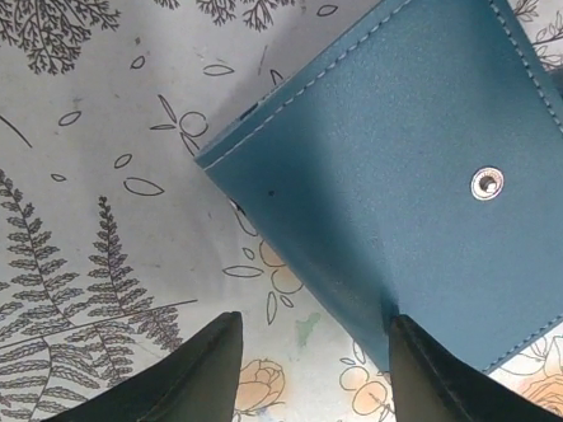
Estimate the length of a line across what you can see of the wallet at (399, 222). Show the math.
Actual size: about 7.8 cm
Opposite edges: (314, 294), (557, 91)
Apparent size = sqrt((557 - 314)^2 + (294 - 91)^2) = 317 px
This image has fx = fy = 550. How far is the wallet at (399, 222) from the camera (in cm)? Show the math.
Distance = focal length * actual size / apparent size = 550 * 7.8 / 317 = 13.5 cm
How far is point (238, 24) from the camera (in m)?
0.138
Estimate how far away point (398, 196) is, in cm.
13.5
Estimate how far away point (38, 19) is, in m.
0.125
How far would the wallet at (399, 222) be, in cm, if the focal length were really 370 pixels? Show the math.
Distance = focal length * actual size / apparent size = 370 * 7.8 / 317 = 9.1 cm
